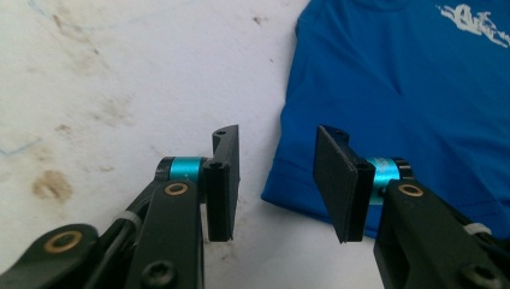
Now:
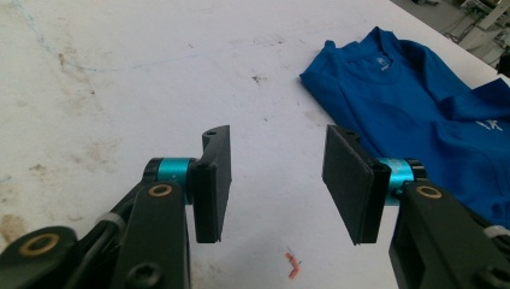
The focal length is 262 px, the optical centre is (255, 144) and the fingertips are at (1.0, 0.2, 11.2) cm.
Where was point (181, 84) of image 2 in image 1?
[181, 34]
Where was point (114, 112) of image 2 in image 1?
[121, 69]
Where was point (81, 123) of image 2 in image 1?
[92, 82]
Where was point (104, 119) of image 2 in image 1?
[113, 77]
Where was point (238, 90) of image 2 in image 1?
[240, 34]
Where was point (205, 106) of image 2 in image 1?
[209, 53]
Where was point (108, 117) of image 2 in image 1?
[117, 74]
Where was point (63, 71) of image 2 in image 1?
[61, 33]
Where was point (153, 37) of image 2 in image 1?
out of view
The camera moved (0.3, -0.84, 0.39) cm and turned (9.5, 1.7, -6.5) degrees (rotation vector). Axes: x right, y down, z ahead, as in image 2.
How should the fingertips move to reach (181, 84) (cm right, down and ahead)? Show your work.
Same point in image 1: (181, 34)
Lens distortion: small, but the point shifts too little to triangulate reliably
Depth by eye ≈ 17.5 cm
Right of the camera = (x - centre x) * depth / focal length = (181 - 255) * 17.5 / 262 = -4.9 cm
Down from the camera = (y - centre y) * depth / focal length = (84 - 144) * 17.5 / 262 = -4.0 cm
From the fingertips = (right, down, depth) - fingertips = (-4.9, -4.0, 17.5) - (1.0, 0.2, 11.2) = (-5.9, -4.2, 6.3) cm
Between the fingers? no
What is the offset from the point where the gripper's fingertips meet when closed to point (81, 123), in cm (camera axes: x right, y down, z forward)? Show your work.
Same point in image 1: (92, 82)
Lens distortion: small
Without the rotation = (92, 82) rotated by (-9.5, -1.7, 6.5) degrees = (92, 108)
Parallax in y = 108 - 123 = -15 px
Pixels from centre = 108 - 144 = -36 px
Depth = (focal length * move down - pixels from centre * move ahead) / parallax = (262 * (-0.84) - (-36) * 0.39) / (-15) = (-220.08 - (-14.04)) / (-15) = -206.04 / (-15) = 13.7 cm
Right of the camera = (x - centre x) * depth / focal length = (81 - 255) * 13.7 / 262 = -9.1 cm
Down from the camera = (y - centre y) * depth / focal length = (123 - 144) * 13.7 / 262 = -1.1 cm
From the fingertips = (right, down, depth) - fingertips = (-9.1, -1.1, 13.7) - (1.0, 0.2, 11.2) = (-10.1, -1.3, 2.5) cm
Between the fingers? no
